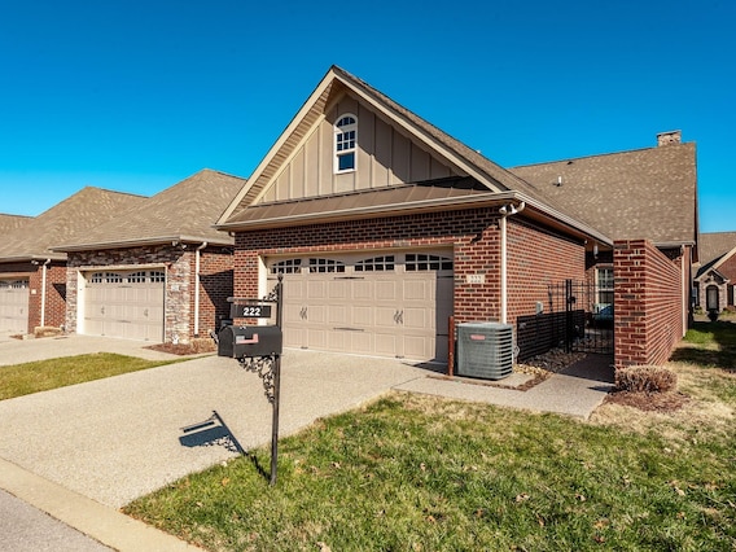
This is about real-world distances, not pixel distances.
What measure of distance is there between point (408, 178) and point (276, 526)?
8.46 metres

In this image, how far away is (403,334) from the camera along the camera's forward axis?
1071 centimetres

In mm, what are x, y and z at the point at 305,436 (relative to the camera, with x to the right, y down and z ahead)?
(-732, 1856, 5605)

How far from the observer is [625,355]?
8.06 meters

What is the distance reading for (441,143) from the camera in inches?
395

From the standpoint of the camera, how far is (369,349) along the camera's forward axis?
11205mm

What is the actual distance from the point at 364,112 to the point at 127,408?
8173mm

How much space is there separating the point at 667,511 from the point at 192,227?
1379 cm

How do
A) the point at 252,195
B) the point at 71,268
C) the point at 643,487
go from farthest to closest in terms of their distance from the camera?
1. the point at 71,268
2. the point at 252,195
3. the point at 643,487

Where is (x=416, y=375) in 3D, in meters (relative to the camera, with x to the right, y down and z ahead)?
(0.90, 1.85, 9.11)

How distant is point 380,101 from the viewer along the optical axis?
10.8m

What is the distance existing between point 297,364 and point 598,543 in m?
7.52

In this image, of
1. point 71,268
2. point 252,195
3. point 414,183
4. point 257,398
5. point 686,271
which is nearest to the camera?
point 257,398

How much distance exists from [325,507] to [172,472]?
1.73 meters

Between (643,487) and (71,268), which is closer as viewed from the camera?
(643,487)

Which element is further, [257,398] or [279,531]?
[257,398]

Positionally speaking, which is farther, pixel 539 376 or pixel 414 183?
pixel 414 183

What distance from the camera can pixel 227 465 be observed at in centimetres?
475

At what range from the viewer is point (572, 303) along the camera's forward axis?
45.3 ft

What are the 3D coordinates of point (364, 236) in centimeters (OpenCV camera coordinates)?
(-8, -90, 1106)

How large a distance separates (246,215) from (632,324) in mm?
9316

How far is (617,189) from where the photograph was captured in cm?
2107

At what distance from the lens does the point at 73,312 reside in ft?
56.9
